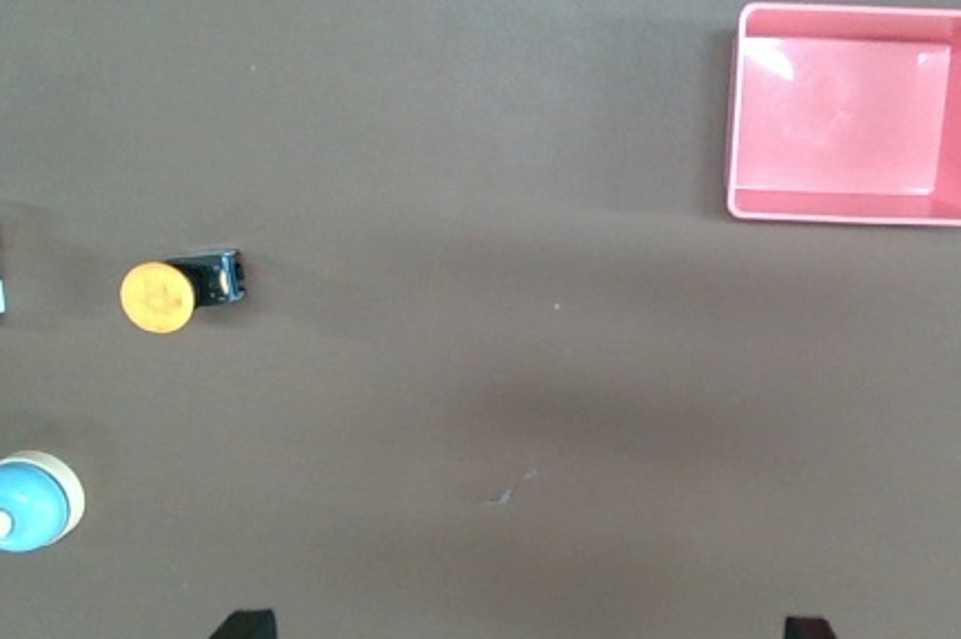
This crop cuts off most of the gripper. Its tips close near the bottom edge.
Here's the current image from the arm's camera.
the yellow button offset from the gripper tips along pointing direction - 30.6 centimetres
side shift to align with the yellow button - 22.2 centimetres left
Vertical end effector aim correction toward the yellow button (wrist cam) - Up
